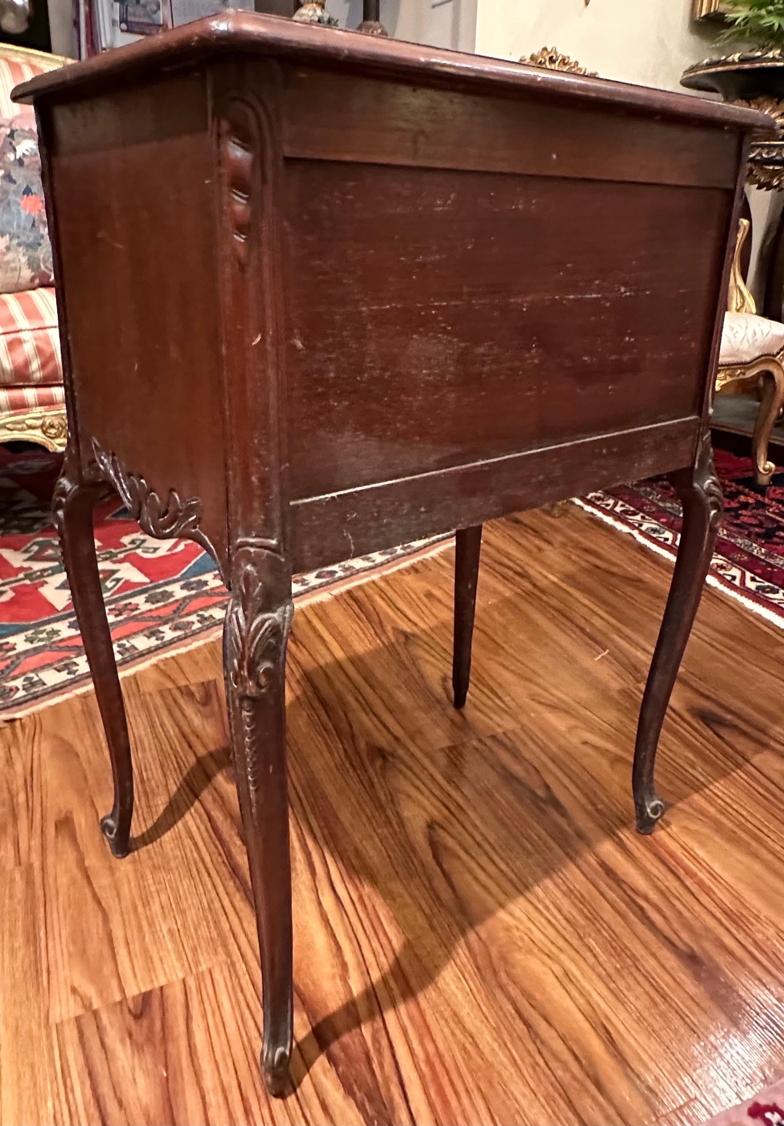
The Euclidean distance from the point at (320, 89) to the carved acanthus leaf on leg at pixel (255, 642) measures 34 cm.
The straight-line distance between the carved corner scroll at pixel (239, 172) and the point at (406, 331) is 16 cm.
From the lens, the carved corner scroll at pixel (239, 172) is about 67 cm away.
